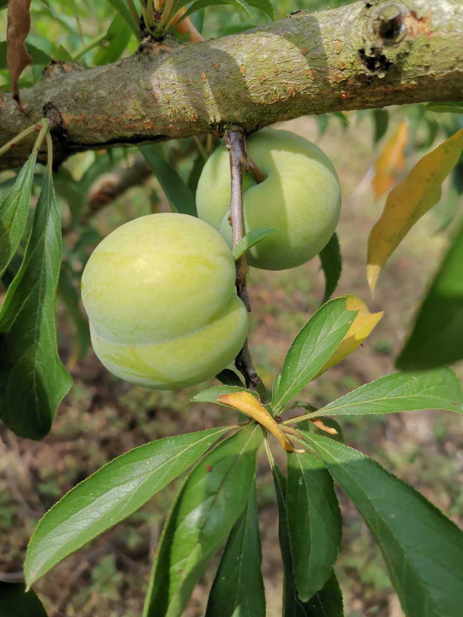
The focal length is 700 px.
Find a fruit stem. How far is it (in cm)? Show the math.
Location: (236, 237)
Edge pixels: (233, 131), (262, 402)
Size in the image = sqrt((262 - 233)^2 + (402 - 131)^2) = 273 px
True size: about 8.7 cm
Depth = focal length * true size / size in the image = 700 * 8.7 / 273 = 22.3 cm
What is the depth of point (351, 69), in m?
0.203
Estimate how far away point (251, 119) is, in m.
0.230
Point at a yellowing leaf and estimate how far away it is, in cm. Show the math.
Location: (353, 330)
Edge pixels: (317, 376), (367, 307)
Size in the image = sqrt((367 - 317)^2 + (376 - 307)^2) = 85 px
True size: about 2.9 cm
Depth = focal length * true size / size in the image = 700 * 2.9 / 85 = 23.9 cm
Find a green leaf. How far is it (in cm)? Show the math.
Location: (111, 496)
Edge pixels: (24, 565), (226, 426)
Size in the image = sqrt((226 - 24)^2 + (565 - 426)^2) = 245 px
True size: about 7.0 cm
Depth = focal length * true size / size in the image = 700 * 7.0 / 245 = 20.0 cm
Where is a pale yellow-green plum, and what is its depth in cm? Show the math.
Location: (164, 301)
Edge pixels: (144, 217), (182, 387)
Size in the image = sqrt((182 - 144)^2 + (387 - 217)^2) = 174 px
True size: about 5.2 cm
Depth = focal length * true size / size in the image = 700 * 5.2 / 174 = 20.9 cm
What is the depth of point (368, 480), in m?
0.198
